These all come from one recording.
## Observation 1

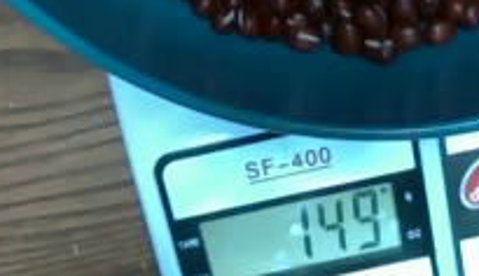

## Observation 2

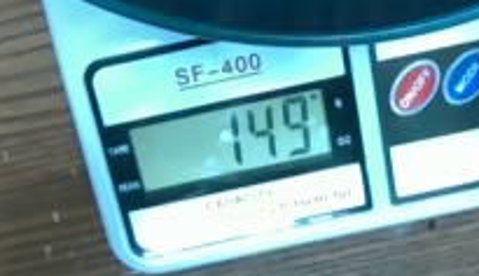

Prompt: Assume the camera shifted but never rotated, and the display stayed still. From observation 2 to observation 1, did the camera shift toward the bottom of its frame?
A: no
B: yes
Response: A: no

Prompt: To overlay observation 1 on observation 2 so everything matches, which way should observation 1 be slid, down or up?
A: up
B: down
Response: A: up

